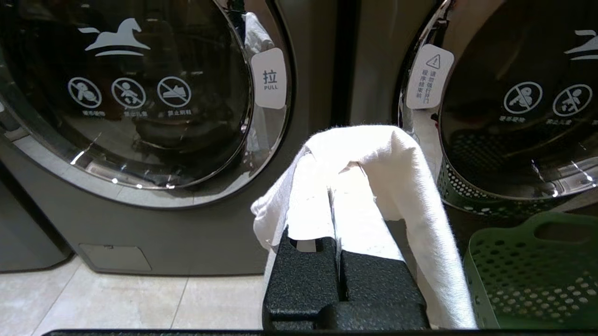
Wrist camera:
Longest side of the white label near (435, 59) — how long in cm? Digits only.
Answer: 9.3
Could you tell me the width of the white label near (435, 59) in cm? Digits only.
Answer: 5.3
